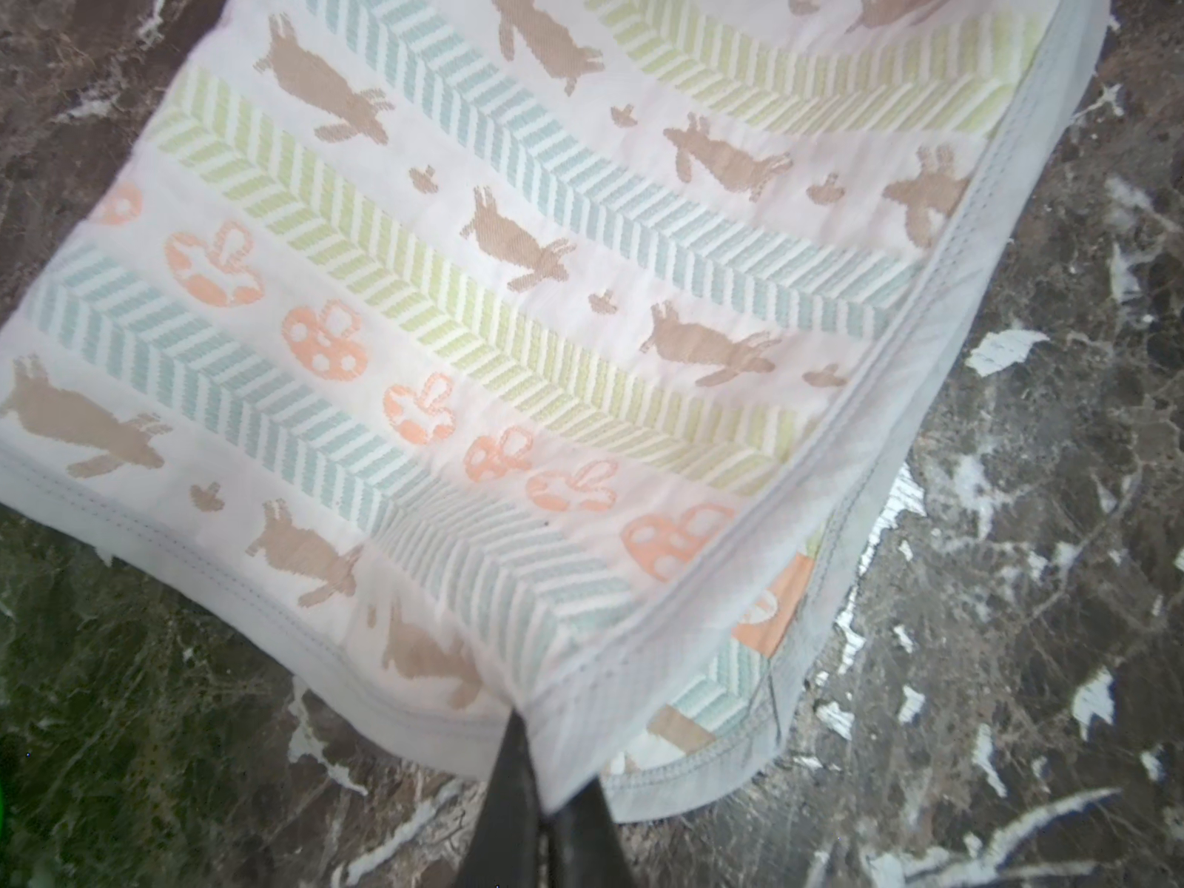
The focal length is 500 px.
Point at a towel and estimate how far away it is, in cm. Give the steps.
Pixel: (473, 359)
Endpoints: (160, 106), (906, 448)
Size in pixels = √((906 − 160)² + (448 − 106)²) = 821 px
Actual size ≈ 26.7 cm
Distance from the camera = focal length × actual size / size in pixels = 500 × 26.7 / 821 = 16.3 cm
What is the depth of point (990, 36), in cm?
14.6
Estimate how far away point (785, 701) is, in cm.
16.4
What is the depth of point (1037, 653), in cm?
16.3
